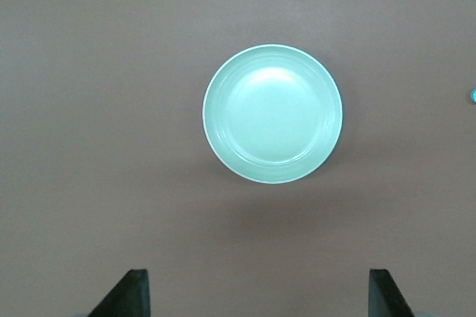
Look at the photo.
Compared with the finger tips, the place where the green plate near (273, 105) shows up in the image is higher.
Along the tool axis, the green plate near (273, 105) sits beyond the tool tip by 39.0 cm.
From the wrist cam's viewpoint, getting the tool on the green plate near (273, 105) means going up.
